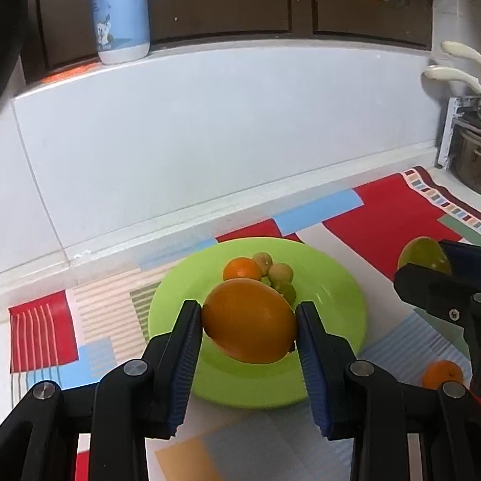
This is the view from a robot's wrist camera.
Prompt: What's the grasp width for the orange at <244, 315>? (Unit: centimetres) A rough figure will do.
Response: roughly 4 cm

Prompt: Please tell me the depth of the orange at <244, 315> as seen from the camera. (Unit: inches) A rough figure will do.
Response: Around 4 in.

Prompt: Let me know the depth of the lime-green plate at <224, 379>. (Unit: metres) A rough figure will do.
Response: Roughly 0.25 m.

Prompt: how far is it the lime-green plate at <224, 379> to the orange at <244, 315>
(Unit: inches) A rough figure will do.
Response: Straight line: 7 in.

